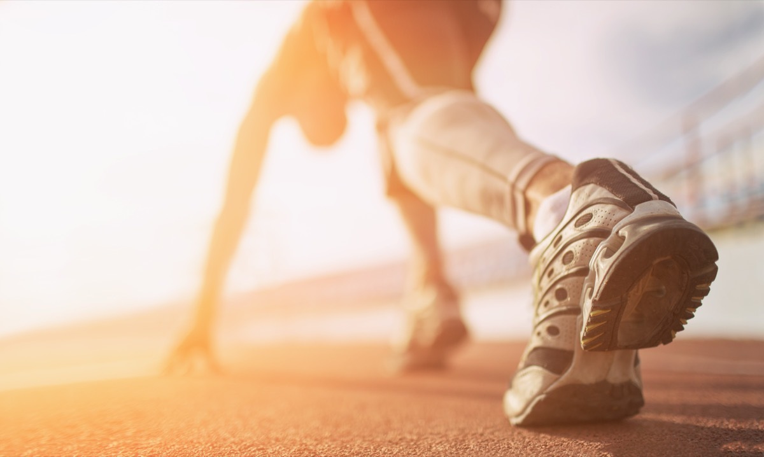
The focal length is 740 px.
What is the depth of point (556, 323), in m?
0.590
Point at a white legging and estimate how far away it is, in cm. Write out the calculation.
Location: (465, 156)
Edges: (394, 113), (524, 197)
Apparent size = sqrt((524 - 394)^2 + (197 - 113)^2) = 155 px
Actual size: about 15.4 cm
Depth = focal length * actual size / apparent size = 740 * 15.4 / 155 = 73.5 cm
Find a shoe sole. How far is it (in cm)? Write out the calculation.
Location: (646, 280)
Edges: (596, 350), (687, 221)
Apparent size = sqrt((687 - 596)^2 + (350 - 221)^2) = 158 px
Actual size: about 11.2 cm
Depth = focal length * actual size / apparent size = 740 * 11.2 / 158 = 52.5 cm
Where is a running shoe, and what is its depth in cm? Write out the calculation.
Location: (582, 310)
Edges: (554, 422), (650, 186)
Apparent size = sqrt((650 - 554)^2 + (422 - 186)^2) = 255 px
Actual size: about 19.3 cm
Depth = focal length * actual size / apparent size = 740 * 19.3 / 255 = 56.0 cm
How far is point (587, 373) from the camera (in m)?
0.582
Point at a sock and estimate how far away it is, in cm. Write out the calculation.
Location: (551, 212)
Edges: (534, 239), (568, 186)
Apparent size = sqrt((568 - 534)^2 + (239 - 186)^2) = 63 px
Actual size: about 5.2 cm
Depth = focal length * actual size / apparent size = 740 * 5.2 / 63 = 61.1 cm
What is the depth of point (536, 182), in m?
0.635
